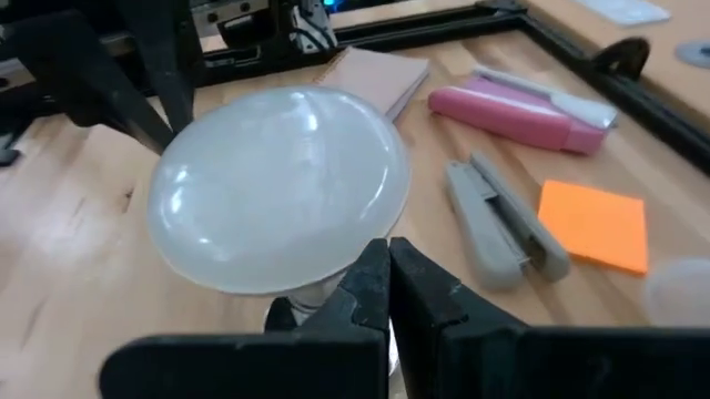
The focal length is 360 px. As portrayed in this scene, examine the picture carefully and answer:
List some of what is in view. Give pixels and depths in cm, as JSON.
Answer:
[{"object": "dome", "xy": [279, 188], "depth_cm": 12.9}]

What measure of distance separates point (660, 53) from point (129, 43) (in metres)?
0.591

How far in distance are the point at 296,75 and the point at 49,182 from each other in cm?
31.8

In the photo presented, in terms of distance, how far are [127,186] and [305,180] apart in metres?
0.334

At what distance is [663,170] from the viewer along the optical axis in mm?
322

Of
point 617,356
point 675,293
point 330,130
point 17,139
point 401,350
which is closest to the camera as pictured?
point 617,356

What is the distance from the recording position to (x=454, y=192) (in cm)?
29.8

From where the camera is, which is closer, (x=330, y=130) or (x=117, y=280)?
(x=330, y=130)

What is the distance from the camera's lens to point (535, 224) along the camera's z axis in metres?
0.255

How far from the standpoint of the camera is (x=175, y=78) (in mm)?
158

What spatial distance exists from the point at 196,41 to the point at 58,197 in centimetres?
30.8

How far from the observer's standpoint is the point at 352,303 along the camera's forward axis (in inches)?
2.64

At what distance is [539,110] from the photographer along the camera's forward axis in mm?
347

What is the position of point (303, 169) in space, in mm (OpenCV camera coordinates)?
(-19, -11, 132)

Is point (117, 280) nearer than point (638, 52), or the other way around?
point (117, 280)

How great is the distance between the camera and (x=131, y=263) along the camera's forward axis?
12.19 inches

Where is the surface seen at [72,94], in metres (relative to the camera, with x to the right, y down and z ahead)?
(-0.131, -0.048, 0.165)

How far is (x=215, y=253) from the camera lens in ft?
0.384
